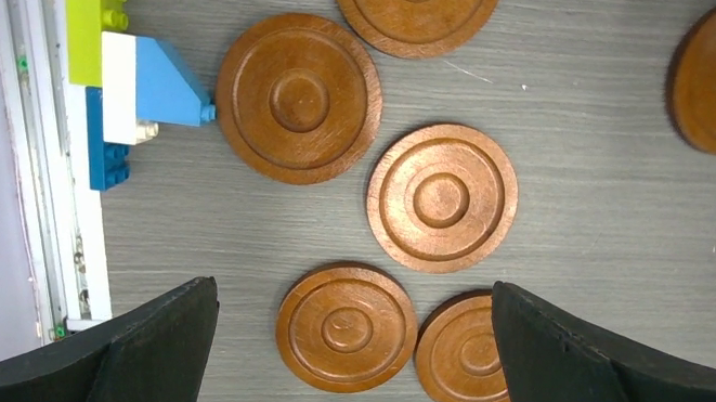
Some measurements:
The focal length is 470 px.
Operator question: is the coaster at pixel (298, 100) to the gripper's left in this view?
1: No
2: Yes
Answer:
2
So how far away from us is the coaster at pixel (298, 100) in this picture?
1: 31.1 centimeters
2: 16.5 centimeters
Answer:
1
